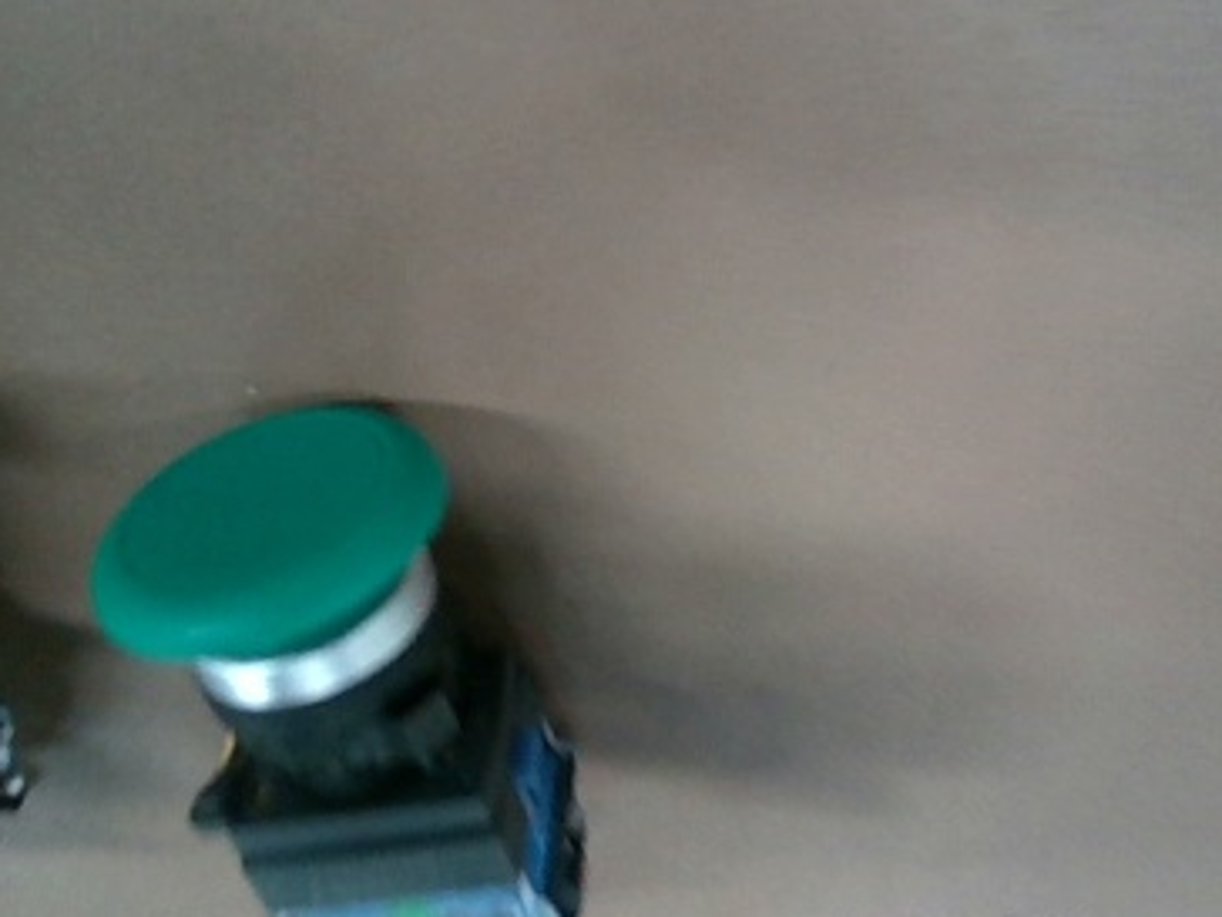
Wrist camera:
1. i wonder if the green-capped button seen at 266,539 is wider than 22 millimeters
yes
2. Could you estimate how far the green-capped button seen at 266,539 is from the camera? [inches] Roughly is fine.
5 inches
